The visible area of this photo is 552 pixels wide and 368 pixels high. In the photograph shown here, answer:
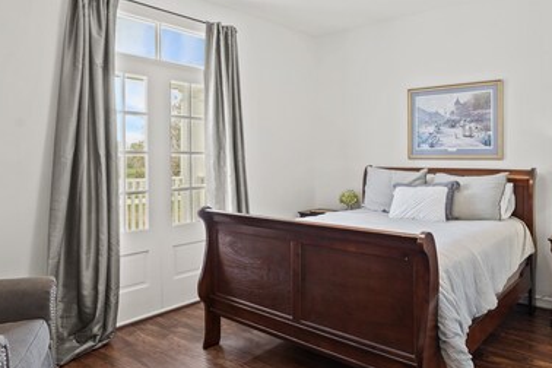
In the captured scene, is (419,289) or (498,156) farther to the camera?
(498,156)

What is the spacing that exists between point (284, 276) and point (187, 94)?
1997 millimetres

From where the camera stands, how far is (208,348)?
3.03 m

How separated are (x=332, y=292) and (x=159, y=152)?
6.49 ft

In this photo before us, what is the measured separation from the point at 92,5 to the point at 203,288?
212 cm

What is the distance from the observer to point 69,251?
303 cm

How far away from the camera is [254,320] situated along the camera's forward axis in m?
2.79

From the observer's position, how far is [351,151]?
4848mm

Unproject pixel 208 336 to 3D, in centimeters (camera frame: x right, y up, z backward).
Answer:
(-46, -105, -304)

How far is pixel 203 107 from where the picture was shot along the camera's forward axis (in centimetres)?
394

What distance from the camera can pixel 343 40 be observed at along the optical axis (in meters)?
4.88

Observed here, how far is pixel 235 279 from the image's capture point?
2.91m

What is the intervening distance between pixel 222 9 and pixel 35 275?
2721 millimetres

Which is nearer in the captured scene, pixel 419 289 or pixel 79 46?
pixel 419 289

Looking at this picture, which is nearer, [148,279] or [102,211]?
[102,211]

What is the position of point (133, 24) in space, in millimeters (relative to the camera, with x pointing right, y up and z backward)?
(-1121, 1270, -3461)

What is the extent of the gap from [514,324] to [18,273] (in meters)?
3.56

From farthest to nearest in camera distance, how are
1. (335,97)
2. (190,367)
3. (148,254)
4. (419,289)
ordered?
(335,97) > (148,254) > (190,367) > (419,289)

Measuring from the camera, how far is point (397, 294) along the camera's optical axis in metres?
2.07

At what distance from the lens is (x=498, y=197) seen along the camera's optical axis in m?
3.40

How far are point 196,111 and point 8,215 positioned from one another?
169 cm

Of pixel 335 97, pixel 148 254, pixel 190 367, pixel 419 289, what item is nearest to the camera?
pixel 419 289

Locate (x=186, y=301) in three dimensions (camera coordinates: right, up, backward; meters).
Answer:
(-0.78, -1.03, -3.90)
